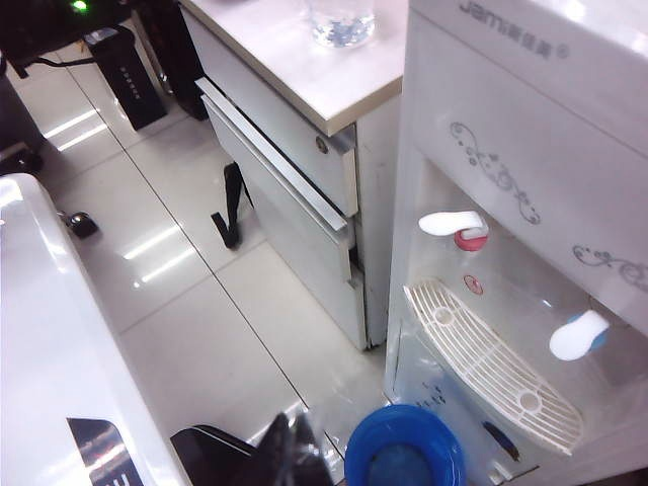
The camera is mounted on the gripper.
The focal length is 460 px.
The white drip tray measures 61 mm across.
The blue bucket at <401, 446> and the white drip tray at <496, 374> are 458 mm apart.
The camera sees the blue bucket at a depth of 872 mm.
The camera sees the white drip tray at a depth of 489 mm.
